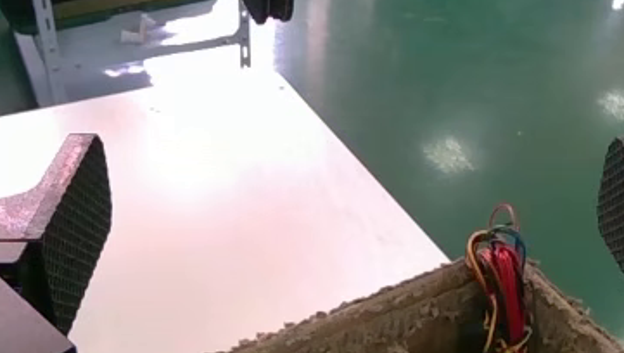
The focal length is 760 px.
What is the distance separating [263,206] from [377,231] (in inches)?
5.77

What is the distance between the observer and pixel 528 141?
234.2cm

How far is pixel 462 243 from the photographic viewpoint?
6.498ft

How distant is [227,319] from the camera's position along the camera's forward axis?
819mm

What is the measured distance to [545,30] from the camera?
9.618 feet

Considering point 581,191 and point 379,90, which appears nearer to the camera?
point 581,191

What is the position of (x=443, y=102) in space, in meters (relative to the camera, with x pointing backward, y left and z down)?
(-2.513, -0.438, -0.247)

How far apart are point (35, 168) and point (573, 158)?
5.638 feet

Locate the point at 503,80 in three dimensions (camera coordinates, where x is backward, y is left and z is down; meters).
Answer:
(-2.633, -0.672, -0.338)

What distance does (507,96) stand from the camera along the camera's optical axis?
2550 millimetres

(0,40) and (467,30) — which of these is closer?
(0,40)

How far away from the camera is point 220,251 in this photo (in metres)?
0.896

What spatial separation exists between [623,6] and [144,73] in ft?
7.140

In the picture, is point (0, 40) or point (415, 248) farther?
point (0, 40)

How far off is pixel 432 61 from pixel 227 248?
198.2cm

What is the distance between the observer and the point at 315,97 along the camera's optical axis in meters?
2.554

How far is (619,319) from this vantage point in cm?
176.0
